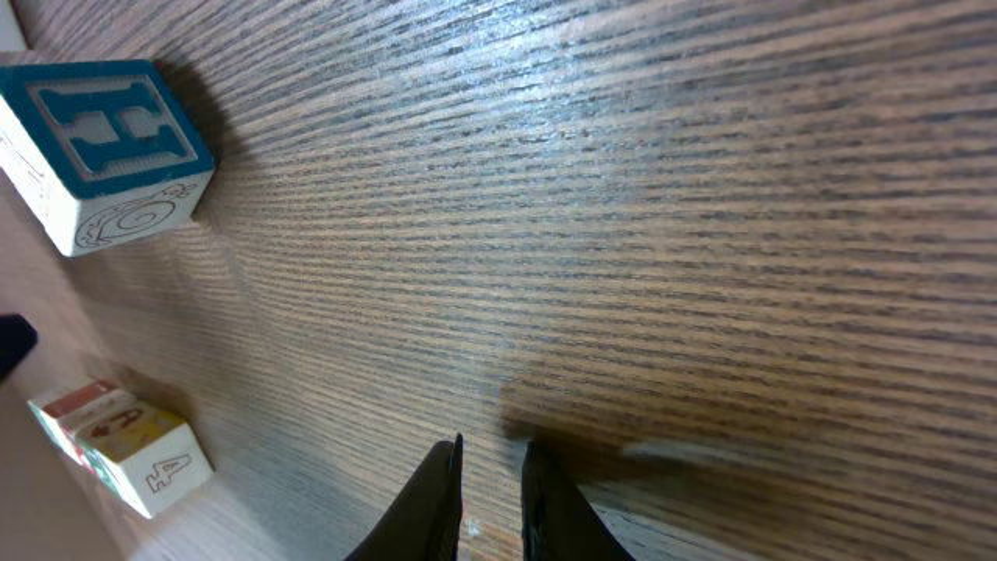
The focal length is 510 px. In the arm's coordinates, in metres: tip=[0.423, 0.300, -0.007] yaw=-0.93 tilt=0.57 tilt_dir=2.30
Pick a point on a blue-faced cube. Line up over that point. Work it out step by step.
Blue-faced cube: at (105, 158)
Spot straight below the gripper: (510, 443)
Error right in the picture ≈ -0.085 m
Error up in the picture ≈ 0.050 m
Picture right, in the arm's axes = (cos(yaw), sin(yaw)) = (cos(-0.93), sin(-0.93)) = (0.598, -0.802)
Picture up, in the arm's axes = (-sin(yaw), cos(yaw)) = (0.802, 0.598)
Move = error right × picture right + error up × picture up = -0.085 × (0.598, -0.802) + 0.050 × (0.802, 0.598) = (-0.011, 0.098) m
Target = tip + move = (0.423, 0.300) + (-0.011, 0.098) = (0.412, 0.398) m
Distance to move = √((-0.011)² + 0.098²) = 0.099 m
Lined up before moving (within 0.02 m)? 0.099 ≥ 0.02, so no
